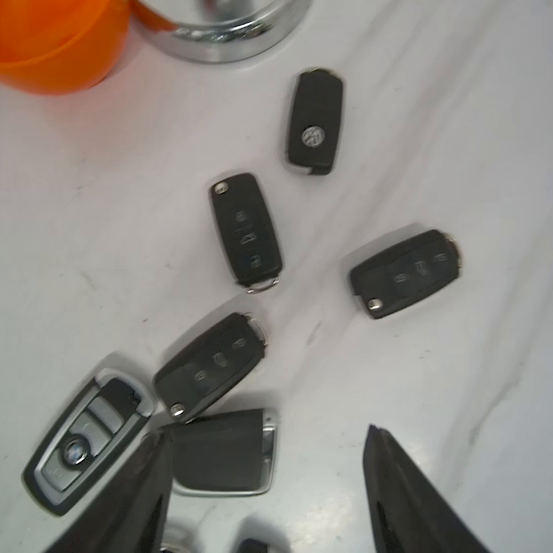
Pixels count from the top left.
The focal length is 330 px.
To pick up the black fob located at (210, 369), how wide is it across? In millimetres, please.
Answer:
Around 33 mm across.
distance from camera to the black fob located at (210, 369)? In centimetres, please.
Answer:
Its depth is about 18.6 cm.
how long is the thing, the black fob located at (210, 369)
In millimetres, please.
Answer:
close to 63 mm
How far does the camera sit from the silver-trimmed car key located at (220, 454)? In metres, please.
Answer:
Close to 0.181 m.
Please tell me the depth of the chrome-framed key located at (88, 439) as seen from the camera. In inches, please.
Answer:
Depth: 7.1 in.
